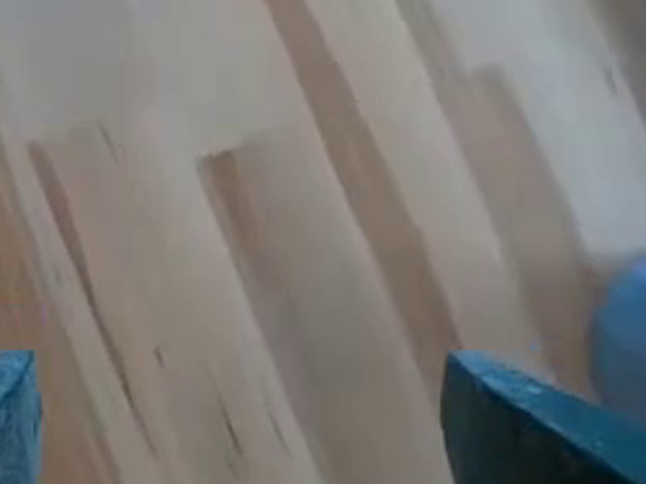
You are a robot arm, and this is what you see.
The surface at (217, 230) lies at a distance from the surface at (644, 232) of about 153 mm.
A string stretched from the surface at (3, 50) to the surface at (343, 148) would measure 112 mm.
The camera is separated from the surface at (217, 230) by 260 mm.
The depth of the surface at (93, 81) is 251 mm.
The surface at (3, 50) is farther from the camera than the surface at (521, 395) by 147 mm.
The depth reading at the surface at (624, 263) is 311 mm.
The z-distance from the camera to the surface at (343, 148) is 279 mm.
